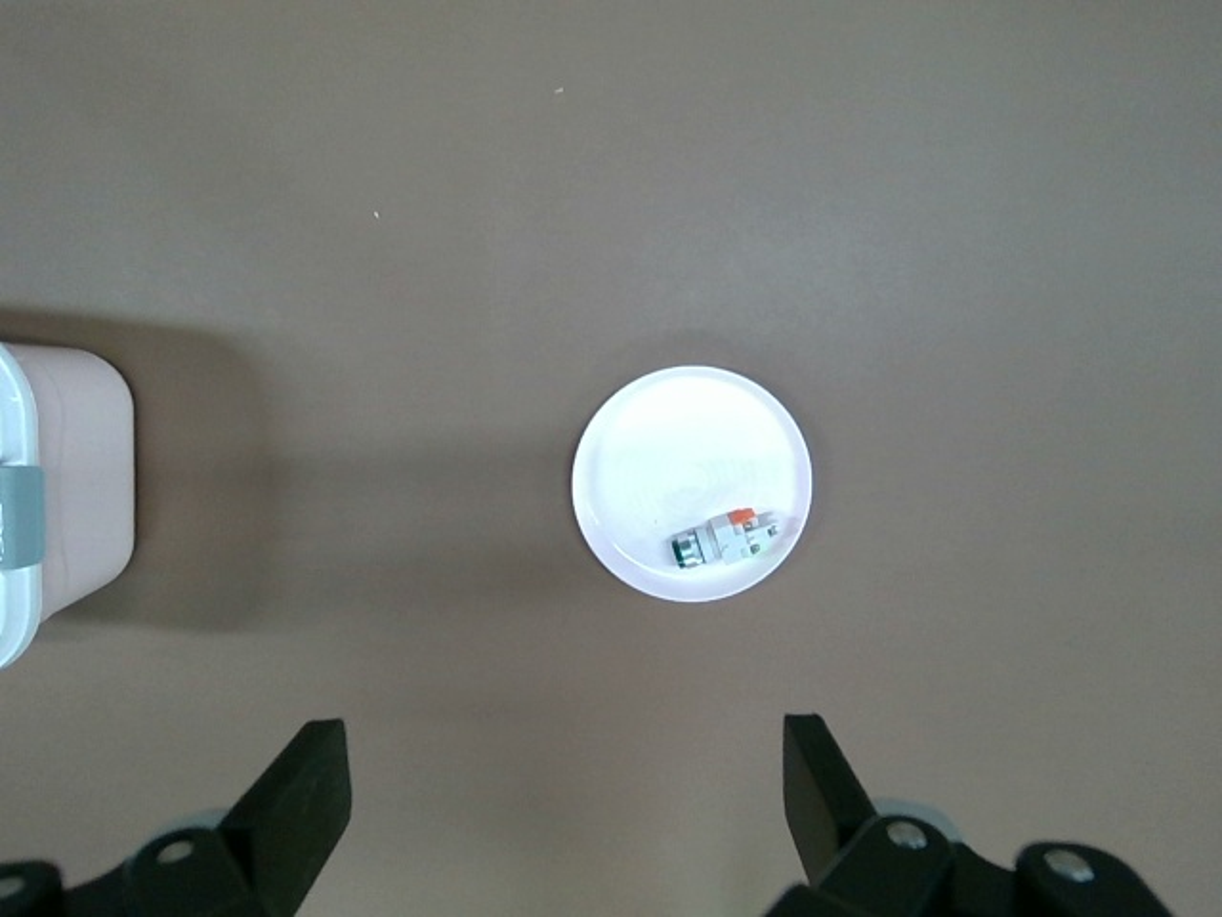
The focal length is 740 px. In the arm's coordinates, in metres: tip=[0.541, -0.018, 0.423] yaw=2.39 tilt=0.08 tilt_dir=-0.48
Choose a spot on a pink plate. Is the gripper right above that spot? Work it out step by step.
Pink plate: pixel (669, 451)
Going straight down, the gripper lands at: (635, 463)
Offset right in the image ≈ 0.026 m
Offset up in the image ≈ 0.008 m
Image right, in the arm's axes = (cos(yaw), sin(yaw)) = (cos(2.39), sin(2.39)) = (-0.731, 0.683)
Image up, in the arm's axes = (-sin(yaw), cos(yaw)) = (-0.683, -0.731)
Move = offset right × image right + offset up × image up = 0.026 × (-0.731, 0.683) + 0.008 × (-0.683, -0.731) = (-0.024, 0.012) m
Goal = tip + move = (0.541, -0.018) + (-0.024, 0.012) = (0.517, -0.006) m
Length of the move = √((-0.024)² + 0.012²) = 0.027 m
Lined up (within 0.02 m)? 0.027 ≥ 0.02, so no
